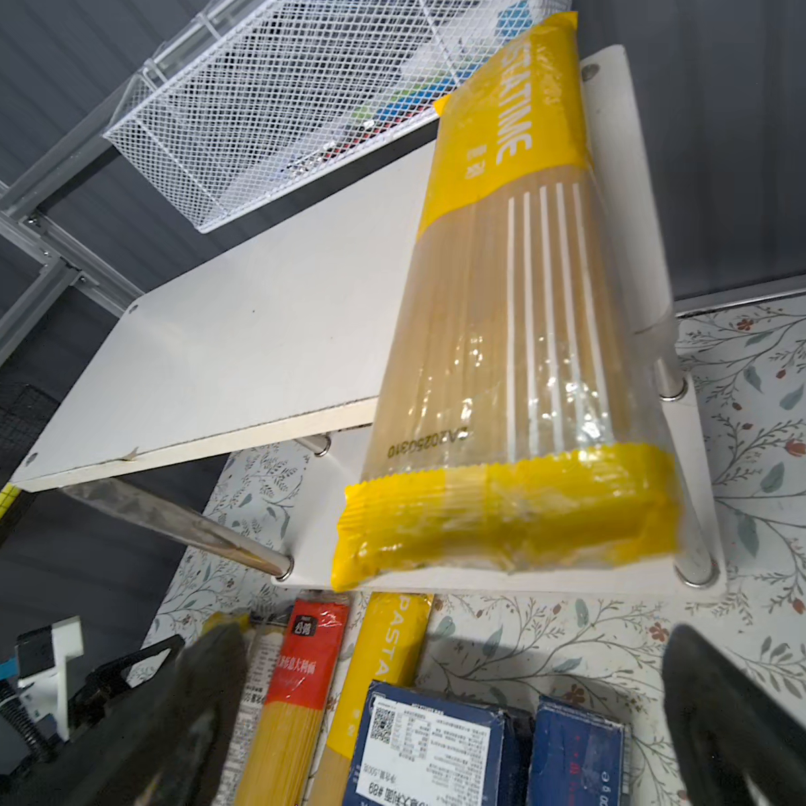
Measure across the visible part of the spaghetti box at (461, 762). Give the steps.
Physical span ~ 14.6 cm
Edges: (357, 742), (526, 776)
Span in the image = sqrt((526 - 357)**2 + (776 - 742)**2) = 172 px
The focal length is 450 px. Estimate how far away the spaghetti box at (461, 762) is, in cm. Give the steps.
Distance = focal length * physical span / span in the image = 450 * 14.6 / 172 = 38.2 cm
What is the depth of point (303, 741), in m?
0.48
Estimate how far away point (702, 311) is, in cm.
53.6
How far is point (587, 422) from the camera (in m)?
0.11
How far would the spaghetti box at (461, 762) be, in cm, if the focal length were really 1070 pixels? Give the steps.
Distance = focal length * physical span / span in the image = 1070 * 14.6 / 172 = 90.8 cm
